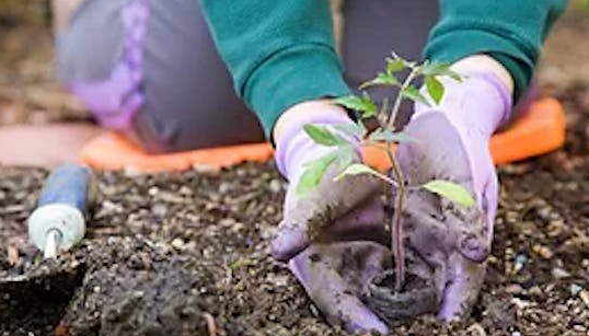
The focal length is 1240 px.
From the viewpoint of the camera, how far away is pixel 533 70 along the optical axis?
125 centimetres

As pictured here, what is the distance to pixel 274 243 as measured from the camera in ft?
3.37

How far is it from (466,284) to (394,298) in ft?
0.22

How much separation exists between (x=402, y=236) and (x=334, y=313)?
10 cm

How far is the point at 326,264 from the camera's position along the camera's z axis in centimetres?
105

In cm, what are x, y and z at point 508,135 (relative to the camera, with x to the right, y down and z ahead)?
(29, -4, 168)

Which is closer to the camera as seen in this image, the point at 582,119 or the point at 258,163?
the point at 258,163

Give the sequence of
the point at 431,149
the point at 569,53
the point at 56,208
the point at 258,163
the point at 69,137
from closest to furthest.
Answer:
the point at 431,149 < the point at 56,208 < the point at 258,163 < the point at 69,137 < the point at 569,53

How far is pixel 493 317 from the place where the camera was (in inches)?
41.4

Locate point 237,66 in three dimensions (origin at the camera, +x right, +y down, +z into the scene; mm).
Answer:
(-58, -102, 1241)

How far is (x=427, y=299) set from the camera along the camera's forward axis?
3.40 ft

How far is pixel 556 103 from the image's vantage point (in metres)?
1.86

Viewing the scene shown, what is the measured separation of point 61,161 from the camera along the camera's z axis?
1799 mm

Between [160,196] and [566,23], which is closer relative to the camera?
[160,196]

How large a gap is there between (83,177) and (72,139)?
0.53 meters

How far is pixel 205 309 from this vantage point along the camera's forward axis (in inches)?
36.3

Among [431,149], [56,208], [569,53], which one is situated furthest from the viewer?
[569,53]

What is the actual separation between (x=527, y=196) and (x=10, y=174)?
27.7 inches

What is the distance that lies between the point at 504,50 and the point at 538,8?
7 centimetres

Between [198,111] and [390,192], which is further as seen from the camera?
[198,111]

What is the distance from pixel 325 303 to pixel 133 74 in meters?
0.81

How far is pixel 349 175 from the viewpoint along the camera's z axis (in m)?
1.05

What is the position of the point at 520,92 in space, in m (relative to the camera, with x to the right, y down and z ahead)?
(0.23, -0.08, 1.24)
